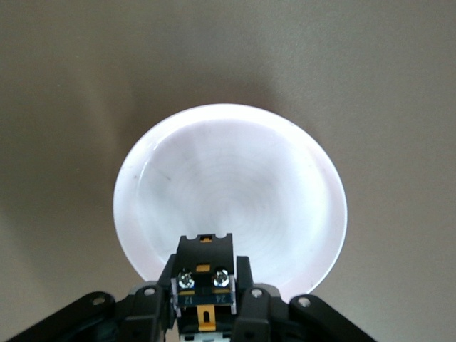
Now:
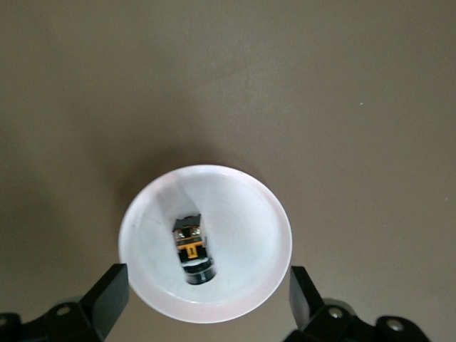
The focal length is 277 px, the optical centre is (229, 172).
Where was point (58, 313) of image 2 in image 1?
on the gripper
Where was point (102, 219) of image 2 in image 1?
[99, 162]
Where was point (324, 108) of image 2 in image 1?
[438, 44]
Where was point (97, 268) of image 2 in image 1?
[89, 222]
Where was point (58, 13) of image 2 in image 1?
out of view
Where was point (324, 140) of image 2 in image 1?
[424, 96]
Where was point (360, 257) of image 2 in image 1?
[434, 272]
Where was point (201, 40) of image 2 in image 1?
out of view
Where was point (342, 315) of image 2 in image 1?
on the gripper
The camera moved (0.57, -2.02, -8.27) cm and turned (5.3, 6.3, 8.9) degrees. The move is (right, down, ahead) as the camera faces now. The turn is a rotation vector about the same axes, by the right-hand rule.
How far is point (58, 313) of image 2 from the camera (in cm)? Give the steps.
In image 1: it moves with the camera, so can't triangulate
Depth by eye ≈ 10.3 cm
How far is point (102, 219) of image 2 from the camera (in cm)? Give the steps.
In image 1: (99, 162)
Lens distortion: small
Corrected for the turn = (99, 162) rotated by (-5.3, -6.3, -8.9) degrees = (61, 212)
Disparity in x = 61 − 102 = -41 px
Pixels from centre = 61 − 229 = -168 px
Depth = (focal length × move right − pixels from centre × move ahead) ÷ disparity = (277 × 0.57 − (-168) × (-8.27)) ÷ (-41) = (157.89 − 1389.36) ÷ (-41) = -1231.47 ÷ (-41) = 30.0 cm
